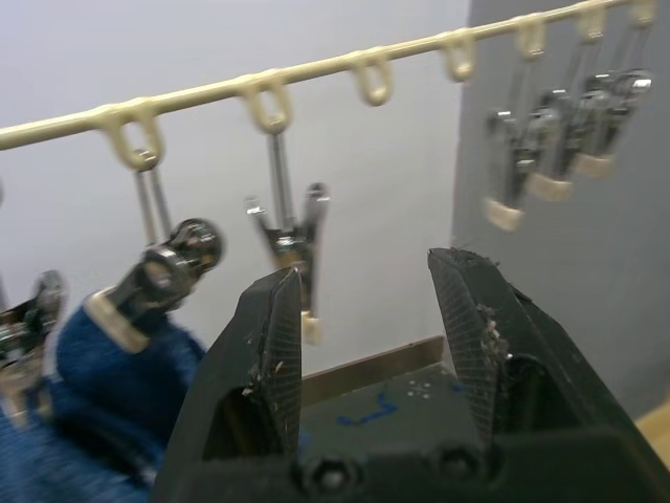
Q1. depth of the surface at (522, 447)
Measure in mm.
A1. 54

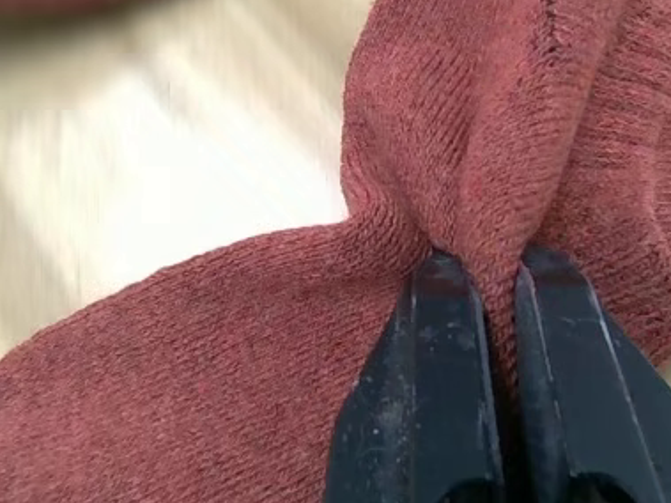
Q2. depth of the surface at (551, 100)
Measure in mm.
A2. 91

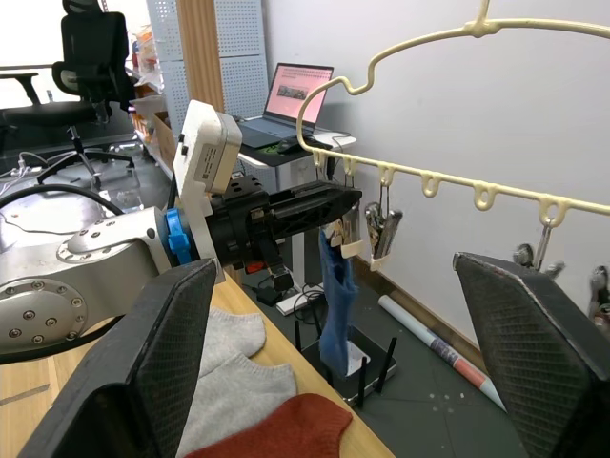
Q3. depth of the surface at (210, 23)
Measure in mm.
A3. 495

